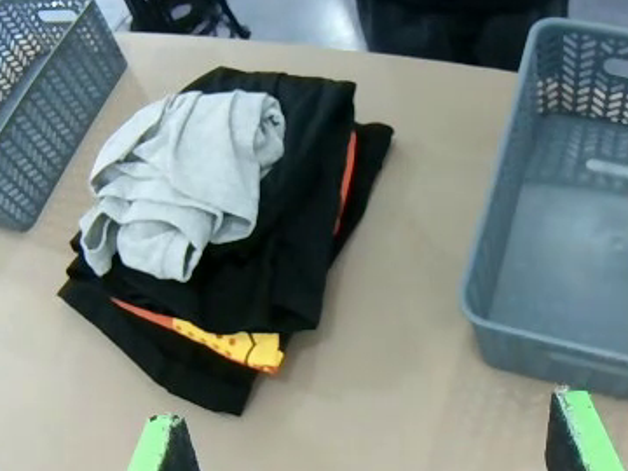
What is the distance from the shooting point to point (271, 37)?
2.10 metres

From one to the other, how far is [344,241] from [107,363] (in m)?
0.27

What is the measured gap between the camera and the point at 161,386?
22.08 inches

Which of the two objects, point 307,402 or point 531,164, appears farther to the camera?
point 531,164

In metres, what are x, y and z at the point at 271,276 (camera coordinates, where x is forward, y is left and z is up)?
(0.513, 0.035, -0.033)

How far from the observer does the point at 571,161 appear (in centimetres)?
59.0

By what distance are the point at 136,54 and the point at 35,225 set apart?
27.7 cm

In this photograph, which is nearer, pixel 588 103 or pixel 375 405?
pixel 375 405

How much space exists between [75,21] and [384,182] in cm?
43.1

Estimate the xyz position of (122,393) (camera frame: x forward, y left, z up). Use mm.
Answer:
(600, 192, -154)

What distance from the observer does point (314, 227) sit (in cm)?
54.7

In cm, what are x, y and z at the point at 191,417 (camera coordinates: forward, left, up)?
(56.9, 11.7, -16.8)

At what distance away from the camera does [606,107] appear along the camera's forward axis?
1.911ft

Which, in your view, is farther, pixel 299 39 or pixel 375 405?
pixel 299 39

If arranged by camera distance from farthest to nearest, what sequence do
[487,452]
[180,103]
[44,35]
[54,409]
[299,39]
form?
[299,39] → [44,35] → [54,409] → [180,103] → [487,452]

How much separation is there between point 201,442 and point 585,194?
0.43 meters

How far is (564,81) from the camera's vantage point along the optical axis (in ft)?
1.90

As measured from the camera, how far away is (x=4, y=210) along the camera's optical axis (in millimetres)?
692

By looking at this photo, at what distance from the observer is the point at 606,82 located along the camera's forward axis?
0.56 metres

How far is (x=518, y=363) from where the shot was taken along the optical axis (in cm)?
47.7

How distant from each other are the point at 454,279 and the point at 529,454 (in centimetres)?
17.3

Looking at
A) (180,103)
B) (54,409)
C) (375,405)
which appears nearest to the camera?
(375,405)

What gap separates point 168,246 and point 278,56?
14.39 inches
